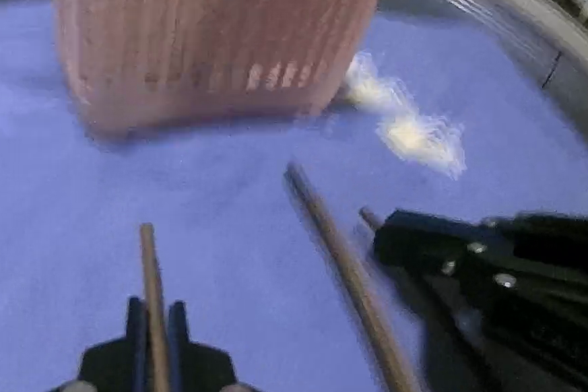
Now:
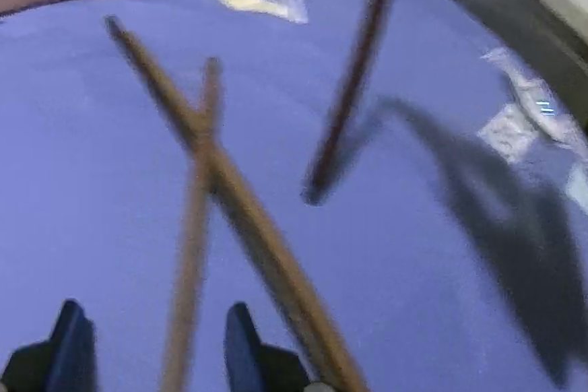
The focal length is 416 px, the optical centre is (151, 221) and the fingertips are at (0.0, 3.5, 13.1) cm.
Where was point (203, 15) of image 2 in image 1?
[374, 164]
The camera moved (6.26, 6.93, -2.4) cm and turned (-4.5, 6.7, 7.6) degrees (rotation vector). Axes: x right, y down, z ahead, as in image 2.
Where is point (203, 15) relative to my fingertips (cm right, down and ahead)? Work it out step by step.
Same point in image 1: (374, 164)
Lens distortion: too large to triangulate
Depth by eye ≈ 25.0 cm
Right of the camera ≈ 3.4 cm
Down from the camera ≈ -13.7 cm
From the fingertips = (right, down, depth) - fingertips = (3.4, -13.7, 25.0) - (0.0, 3.5, 13.1) = (3.4, -17.2, 11.9) cm
Is that point where the fingertips would close? no
